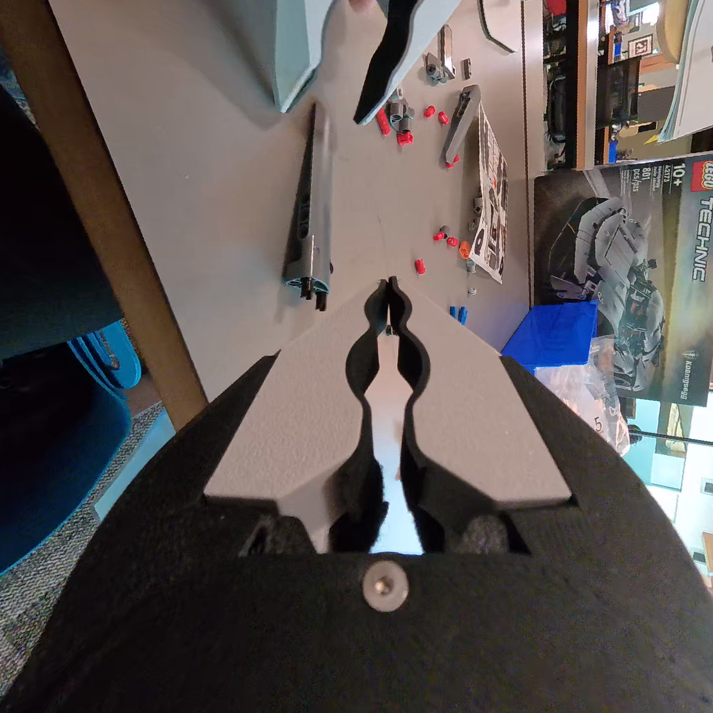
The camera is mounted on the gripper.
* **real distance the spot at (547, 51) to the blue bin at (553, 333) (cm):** 453.2
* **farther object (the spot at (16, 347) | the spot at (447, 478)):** spot at (16, 347)
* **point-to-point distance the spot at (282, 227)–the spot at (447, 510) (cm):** 13.3
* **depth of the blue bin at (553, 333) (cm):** 50.1
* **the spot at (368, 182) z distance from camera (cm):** 21.1
